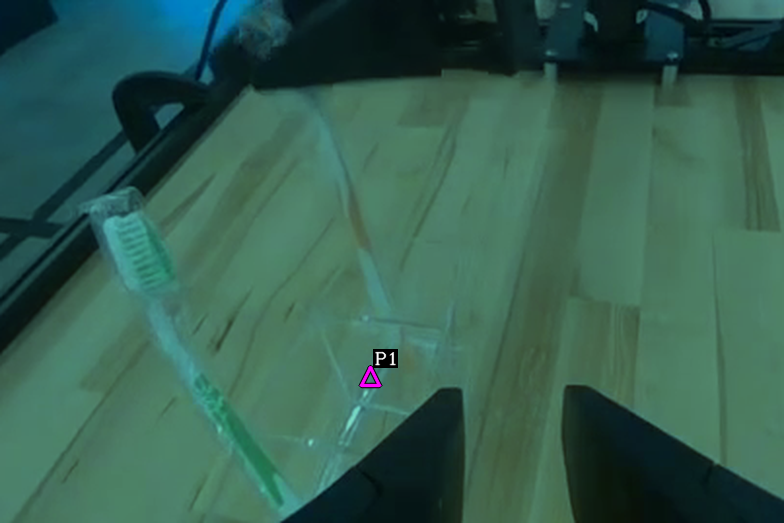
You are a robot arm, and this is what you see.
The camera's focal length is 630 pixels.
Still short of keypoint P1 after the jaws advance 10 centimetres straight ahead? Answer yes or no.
Yes.

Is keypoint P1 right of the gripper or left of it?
Left.

